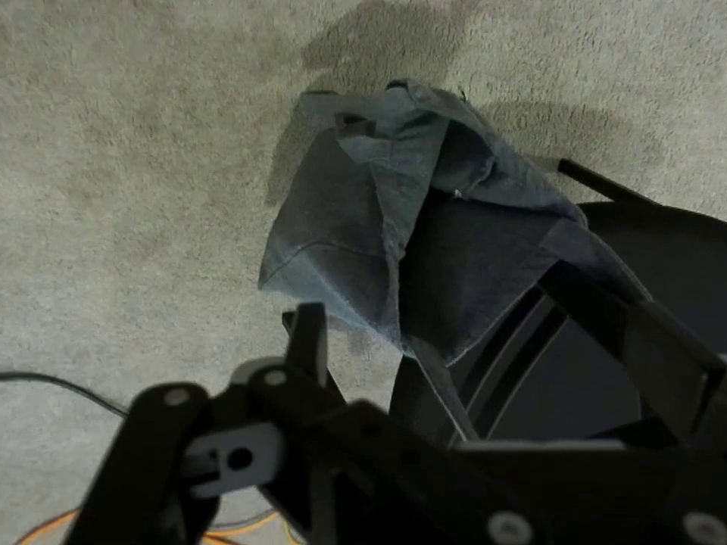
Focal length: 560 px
Given the dark grey cloth bag at pixel (341, 204) and the spot at pixel (178, 195), the farther one from the lens is the spot at pixel (178, 195).
The camera depth at the black chair at pixel (691, 262) is 62.6 cm.
Comparing the spot at pixel (182, 215) and the spot at pixel (709, 184), the smaller distance from the camera belongs to the spot at pixel (182, 215).
